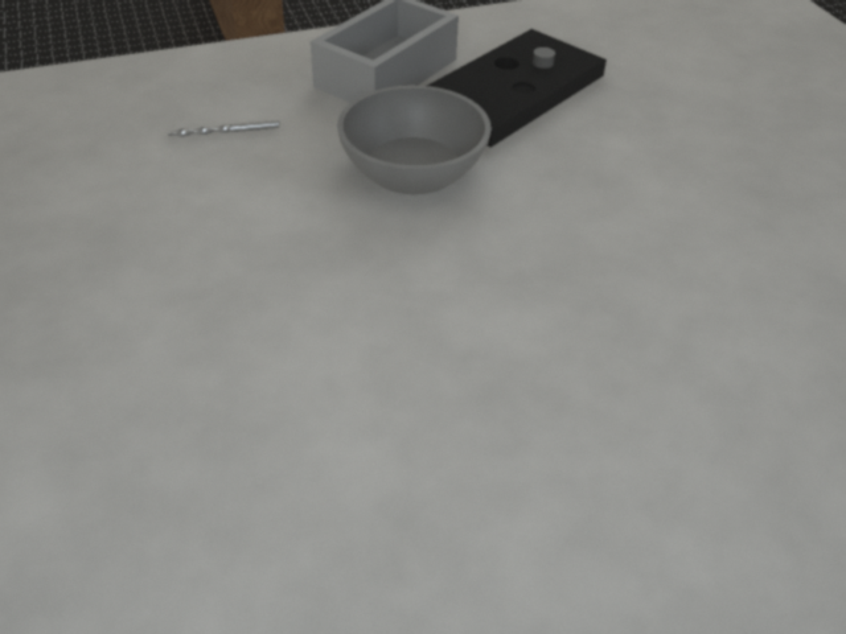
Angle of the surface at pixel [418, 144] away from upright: 89 degrees
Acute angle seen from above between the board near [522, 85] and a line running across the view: 48 degrees
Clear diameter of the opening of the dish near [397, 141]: 9 centimetres
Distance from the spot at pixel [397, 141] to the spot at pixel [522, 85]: 11 centimetres
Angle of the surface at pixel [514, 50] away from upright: 89 degrees
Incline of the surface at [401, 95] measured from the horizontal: 75 degrees
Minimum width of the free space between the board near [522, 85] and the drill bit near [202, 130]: 10 centimetres
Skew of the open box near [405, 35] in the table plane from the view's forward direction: 35 degrees
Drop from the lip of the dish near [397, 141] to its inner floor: 3 centimetres
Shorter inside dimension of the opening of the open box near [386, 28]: 5 centimetres
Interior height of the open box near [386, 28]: 3 centimetres
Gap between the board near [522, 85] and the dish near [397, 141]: 1 centimetre
